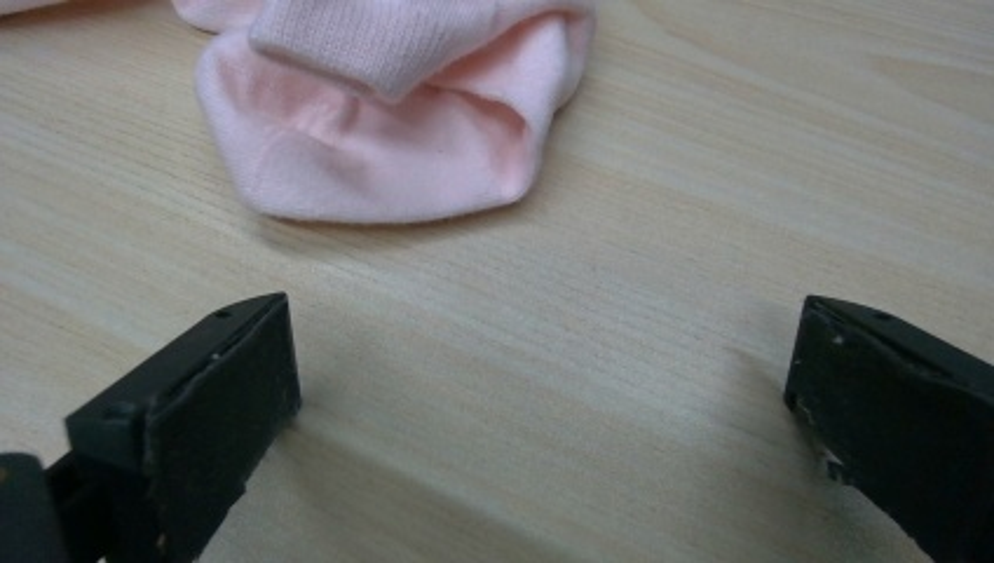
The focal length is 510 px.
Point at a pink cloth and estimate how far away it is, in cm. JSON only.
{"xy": [423, 151], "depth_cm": 11.5}
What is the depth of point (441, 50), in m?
0.102
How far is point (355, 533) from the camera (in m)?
0.087
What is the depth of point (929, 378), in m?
0.061
